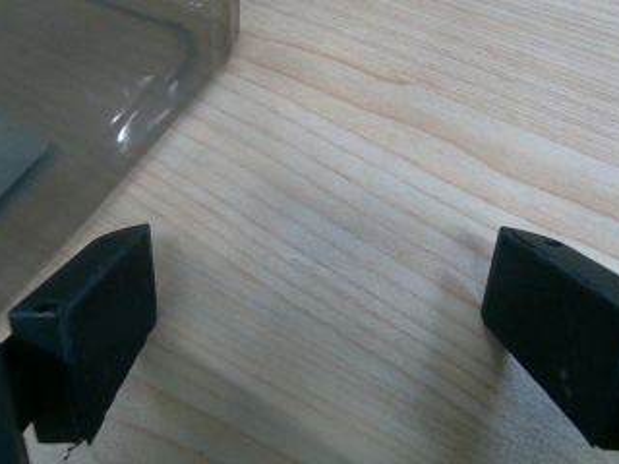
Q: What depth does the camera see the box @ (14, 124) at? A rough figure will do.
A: The box @ (14, 124) sits about 12 centimetres away.
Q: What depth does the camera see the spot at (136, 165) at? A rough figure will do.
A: The spot at (136, 165) sits about 12 centimetres away.
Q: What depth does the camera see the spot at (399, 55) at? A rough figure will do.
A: The spot at (399, 55) sits about 15 centimetres away.
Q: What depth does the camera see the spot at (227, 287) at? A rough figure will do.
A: The spot at (227, 287) sits about 10 centimetres away.
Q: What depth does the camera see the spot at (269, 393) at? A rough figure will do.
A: The spot at (269, 393) sits about 9 centimetres away.
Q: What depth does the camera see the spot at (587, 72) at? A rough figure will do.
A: The spot at (587, 72) sits about 15 centimetres away.
